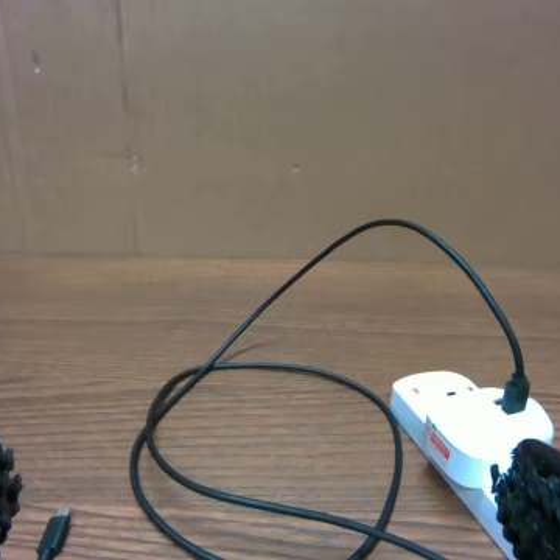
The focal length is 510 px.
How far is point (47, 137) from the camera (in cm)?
58.4
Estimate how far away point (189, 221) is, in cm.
62.1
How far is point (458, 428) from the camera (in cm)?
28.9
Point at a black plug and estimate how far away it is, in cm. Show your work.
Location: (517, 386)
Edges: (511, 412), (520, 376)
Apparent size = √((520 - 511)² + (412 - 376)²) = 37 px
Actual size ≈ 2.2 cm
Distance from the camera = focal length × actual size / apparent size = 510 × 2.2 / 37 = 30.3 cm
